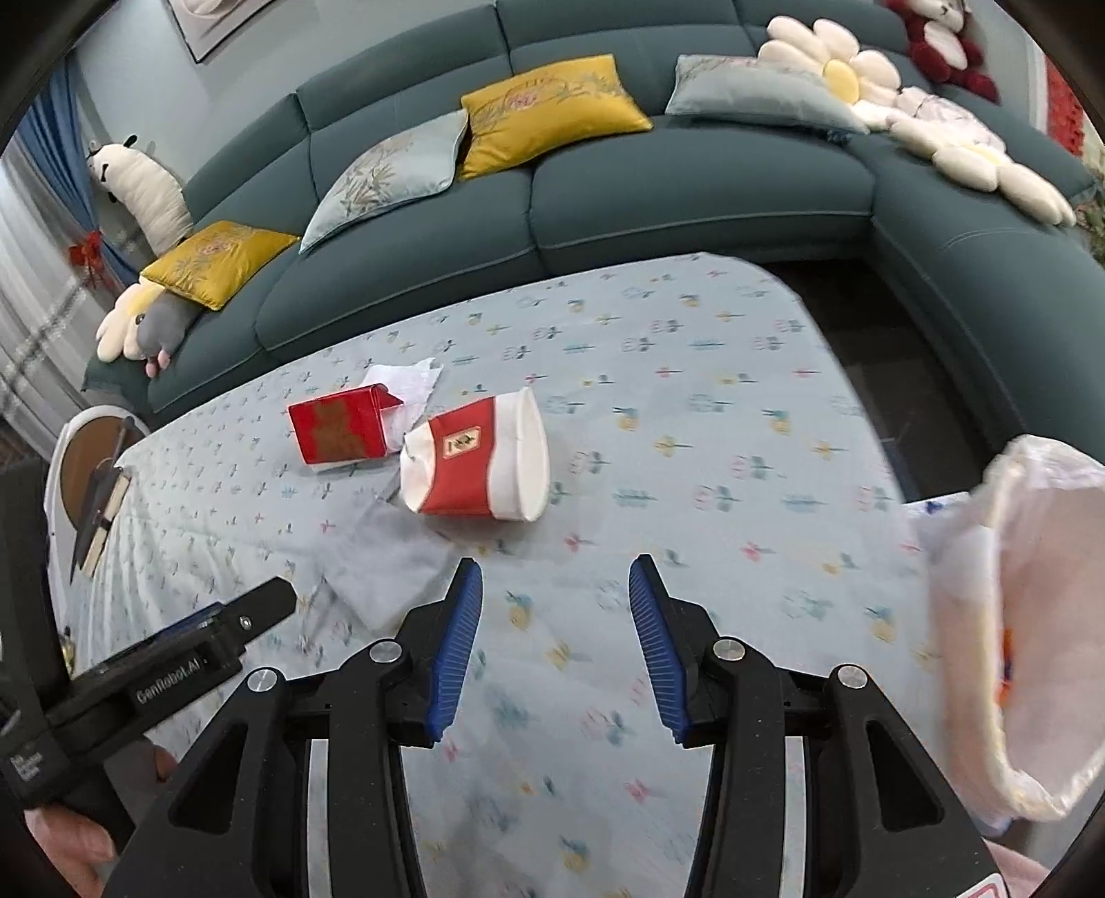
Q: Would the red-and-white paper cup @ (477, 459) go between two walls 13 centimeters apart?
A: yes
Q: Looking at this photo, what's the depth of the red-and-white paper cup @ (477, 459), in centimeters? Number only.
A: 24.1
